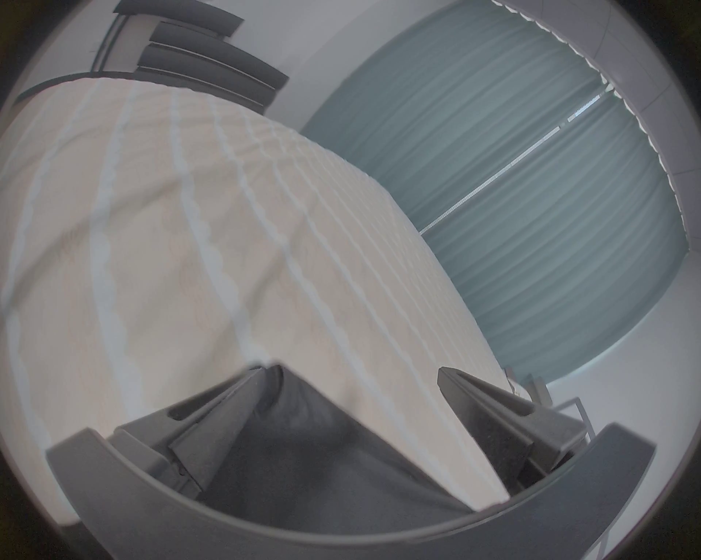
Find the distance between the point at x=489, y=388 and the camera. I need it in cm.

6.0 cm

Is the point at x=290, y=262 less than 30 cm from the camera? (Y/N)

Y

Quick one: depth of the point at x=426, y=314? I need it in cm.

38.0 cm

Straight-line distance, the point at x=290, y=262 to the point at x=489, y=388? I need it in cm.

18.0 cm

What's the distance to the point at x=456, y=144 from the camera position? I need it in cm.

106.4 cm

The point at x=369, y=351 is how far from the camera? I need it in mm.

196 mm

